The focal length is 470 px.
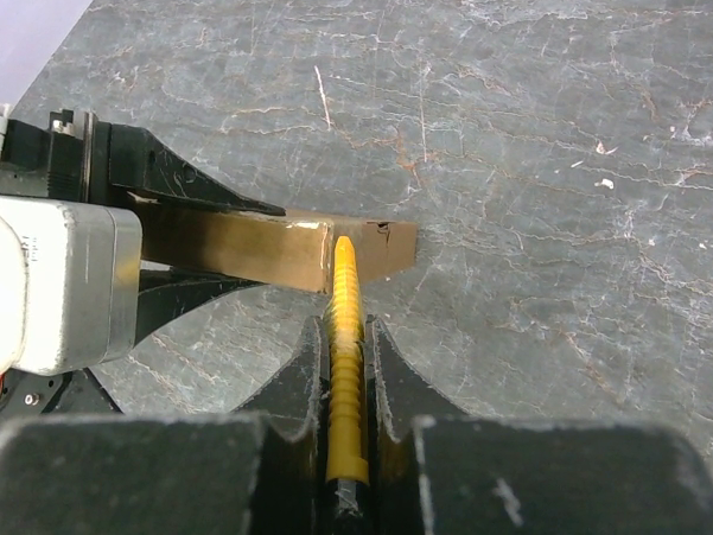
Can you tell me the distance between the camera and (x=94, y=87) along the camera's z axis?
50.8 centimetres

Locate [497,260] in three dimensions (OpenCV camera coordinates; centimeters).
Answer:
(9.4, -0.5, 30.7)

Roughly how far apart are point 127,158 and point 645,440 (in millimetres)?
173

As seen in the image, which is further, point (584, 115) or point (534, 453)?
point (584, 115)

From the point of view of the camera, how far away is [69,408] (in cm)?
39.9

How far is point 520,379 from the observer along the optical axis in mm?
284

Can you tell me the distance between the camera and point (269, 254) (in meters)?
0.217

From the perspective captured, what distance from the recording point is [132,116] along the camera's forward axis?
47.2 cm

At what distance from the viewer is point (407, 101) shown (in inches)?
14.31

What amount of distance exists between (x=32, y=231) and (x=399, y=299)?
24.3cm

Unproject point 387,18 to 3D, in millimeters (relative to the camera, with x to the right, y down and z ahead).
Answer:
(26, -211, 392)

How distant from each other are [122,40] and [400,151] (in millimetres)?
370

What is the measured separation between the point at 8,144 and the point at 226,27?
41.4cm

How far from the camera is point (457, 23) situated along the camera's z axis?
36.7 centimetres

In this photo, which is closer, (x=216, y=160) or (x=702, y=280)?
(x=702, y=280)

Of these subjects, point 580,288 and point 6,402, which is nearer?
point 580,288

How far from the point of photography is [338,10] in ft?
1.355

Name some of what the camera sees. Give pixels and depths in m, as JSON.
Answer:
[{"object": "yellow utility knife", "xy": [345, 379], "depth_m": 0.115}, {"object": "express box", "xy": [265, 250], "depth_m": 0.218}]
